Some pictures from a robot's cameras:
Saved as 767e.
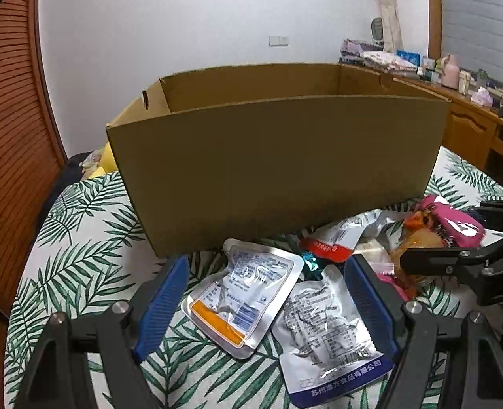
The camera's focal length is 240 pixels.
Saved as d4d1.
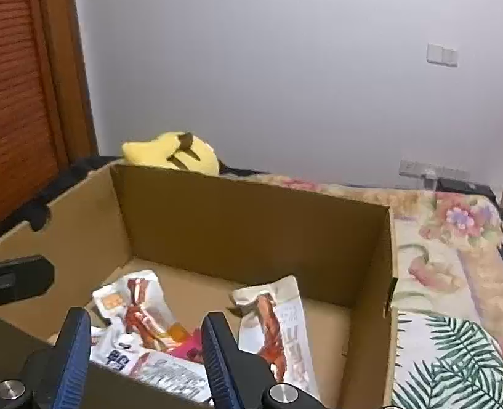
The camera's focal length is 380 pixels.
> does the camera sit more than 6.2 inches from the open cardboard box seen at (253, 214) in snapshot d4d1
yes
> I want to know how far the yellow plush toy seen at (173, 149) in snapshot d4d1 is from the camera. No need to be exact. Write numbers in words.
forty inches
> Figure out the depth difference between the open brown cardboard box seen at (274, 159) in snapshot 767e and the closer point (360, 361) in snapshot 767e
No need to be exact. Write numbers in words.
two inches
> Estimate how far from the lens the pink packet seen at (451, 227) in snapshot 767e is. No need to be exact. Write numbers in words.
six inches
